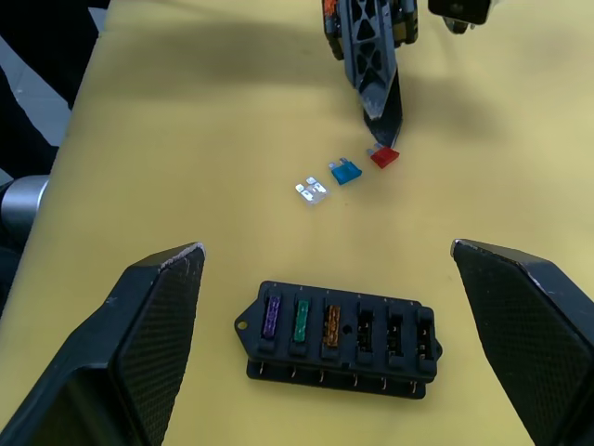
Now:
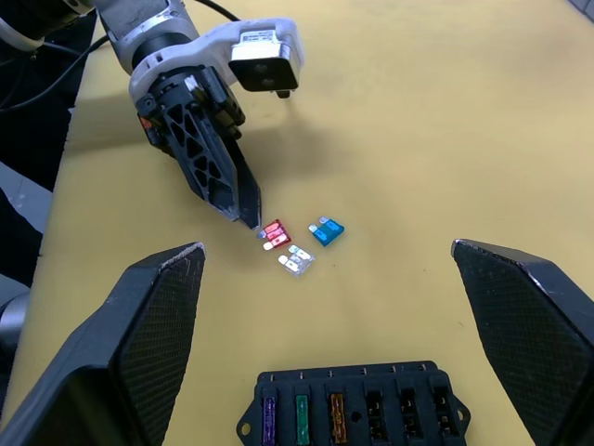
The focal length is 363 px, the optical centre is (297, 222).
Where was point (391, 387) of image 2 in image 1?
[382, 311]
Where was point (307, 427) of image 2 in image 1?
[304, 328]
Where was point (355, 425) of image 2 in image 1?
[345, 336]
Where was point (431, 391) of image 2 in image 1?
[416, 321]
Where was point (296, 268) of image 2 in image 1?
[310, 198]
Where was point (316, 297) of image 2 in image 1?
[324, 228]
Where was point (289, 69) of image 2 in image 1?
moved
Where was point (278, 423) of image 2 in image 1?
[278, 320]
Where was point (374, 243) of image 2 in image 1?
[386, 192]
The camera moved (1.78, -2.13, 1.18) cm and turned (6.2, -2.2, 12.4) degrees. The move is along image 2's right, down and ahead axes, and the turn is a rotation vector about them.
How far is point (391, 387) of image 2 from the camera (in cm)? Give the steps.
In image 1: (382, 311)
Lens distortion: small
Without the rotation = (382, 311) rotated by (-6.2, 2.2, -12.4) degrees = (422, 332)
Parallax in y = 332 - 387 = -55 px
Pixels from centre = 332 - 222 = 110 px
Depth = (focal length * move down - pixels from centre * move ahead) / parallax = (363 * (-2.13) - 110 * 1.18) / (-55) = (-773.19 - 129.8) / (-55) = -902.99 / (-55) = 16.4 cm
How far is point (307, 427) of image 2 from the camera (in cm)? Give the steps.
In image 1: (304, 328)
Lens distortion: small
Without the rotation = (304, 328) rotated by (-6.2, 2.2, -12.4) degrees = (346, 367)
Parallax in y = 367 - 427 = -60 px
Pixels from centre = 367 - 222 = 145 px
Depth = (focal length * move down - pixels from centre * move ahead) / parallax = (363 * (-2.13) - 145 * 1.18) / (-60) = (-773.19 - 171.1) / (-60) = -944.29 / (-60) = 15.7 cm
